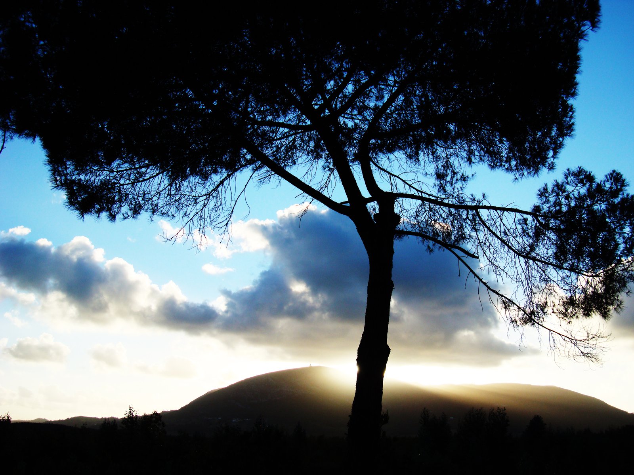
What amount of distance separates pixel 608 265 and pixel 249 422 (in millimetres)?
72555

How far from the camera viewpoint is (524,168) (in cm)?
616

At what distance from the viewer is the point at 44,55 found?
479 cm

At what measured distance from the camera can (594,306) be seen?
5570 mm

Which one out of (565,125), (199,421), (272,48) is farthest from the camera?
(199,421)

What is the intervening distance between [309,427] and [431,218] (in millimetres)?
66600

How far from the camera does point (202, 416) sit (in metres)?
71.9

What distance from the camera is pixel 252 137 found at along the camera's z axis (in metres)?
6.16

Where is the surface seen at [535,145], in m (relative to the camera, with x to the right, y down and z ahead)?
(3.26, -1.37, 5.99)

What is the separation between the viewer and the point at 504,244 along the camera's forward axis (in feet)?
19.3

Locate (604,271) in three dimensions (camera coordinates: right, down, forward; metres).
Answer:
(3.91, 0.46, 5.46)

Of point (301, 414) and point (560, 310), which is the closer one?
point (560, 310)

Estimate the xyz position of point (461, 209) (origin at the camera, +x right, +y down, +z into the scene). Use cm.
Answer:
(234, -45, 653)

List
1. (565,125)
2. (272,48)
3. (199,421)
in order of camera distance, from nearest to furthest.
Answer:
1. (272,48)
2. (565,125)
3. (199,421)

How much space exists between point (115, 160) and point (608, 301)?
719 cm

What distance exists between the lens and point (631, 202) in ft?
17.0

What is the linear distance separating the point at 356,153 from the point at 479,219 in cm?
218

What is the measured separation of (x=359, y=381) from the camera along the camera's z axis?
13.6 ft

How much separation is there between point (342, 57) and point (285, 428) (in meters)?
59.7

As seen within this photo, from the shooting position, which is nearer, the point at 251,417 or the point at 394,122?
the point at 394,122

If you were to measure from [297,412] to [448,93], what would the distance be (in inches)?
3092

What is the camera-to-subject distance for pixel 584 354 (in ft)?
18.1

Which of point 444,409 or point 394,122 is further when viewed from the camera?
point 444,409
